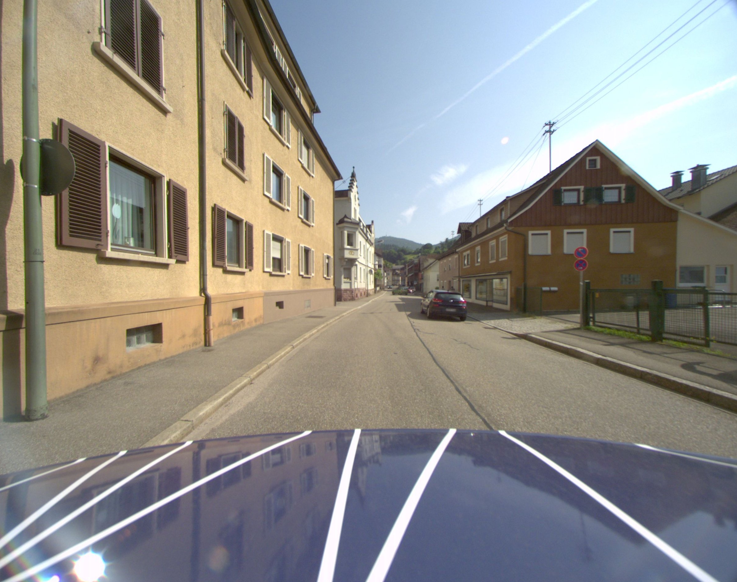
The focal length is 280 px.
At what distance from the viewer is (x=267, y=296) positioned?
10.4 meters

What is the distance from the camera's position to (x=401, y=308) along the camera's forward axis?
67.4 feet

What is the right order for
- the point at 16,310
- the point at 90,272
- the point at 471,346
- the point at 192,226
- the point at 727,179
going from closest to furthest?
1. the point at 16,310
2. the point at 90,272
3. the point at 192,226
4. the point at 471,346
5. the point at 727,179

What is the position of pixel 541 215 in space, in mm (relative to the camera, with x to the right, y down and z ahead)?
(9966, -4368, 16603)

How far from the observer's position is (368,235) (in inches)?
1723

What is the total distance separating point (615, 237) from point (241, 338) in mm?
19971

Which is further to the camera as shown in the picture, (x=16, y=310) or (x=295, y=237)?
(x=295, y=237)

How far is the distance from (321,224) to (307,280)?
4.40 meters

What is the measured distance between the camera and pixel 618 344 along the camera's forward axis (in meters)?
7.91

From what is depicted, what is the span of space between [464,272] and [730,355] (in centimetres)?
2145

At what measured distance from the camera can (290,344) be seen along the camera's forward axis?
7.62 meters

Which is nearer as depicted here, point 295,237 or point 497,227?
point 295,237

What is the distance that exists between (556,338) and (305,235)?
461 inches

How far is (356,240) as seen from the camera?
93.2 ft

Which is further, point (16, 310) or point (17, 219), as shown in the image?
point (16, 310)

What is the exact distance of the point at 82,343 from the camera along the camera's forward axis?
3.50m

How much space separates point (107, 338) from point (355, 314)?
13.5 metres

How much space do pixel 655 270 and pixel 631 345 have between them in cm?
1282

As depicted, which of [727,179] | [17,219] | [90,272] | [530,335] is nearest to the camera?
[17,219]

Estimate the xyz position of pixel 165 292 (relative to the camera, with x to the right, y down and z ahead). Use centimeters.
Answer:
(-384, 2, 515)

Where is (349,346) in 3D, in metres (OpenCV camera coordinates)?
(-0.56, 1.55, 7.85)

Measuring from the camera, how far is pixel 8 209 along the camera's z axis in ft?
8.48

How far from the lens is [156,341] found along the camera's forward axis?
4.81 m
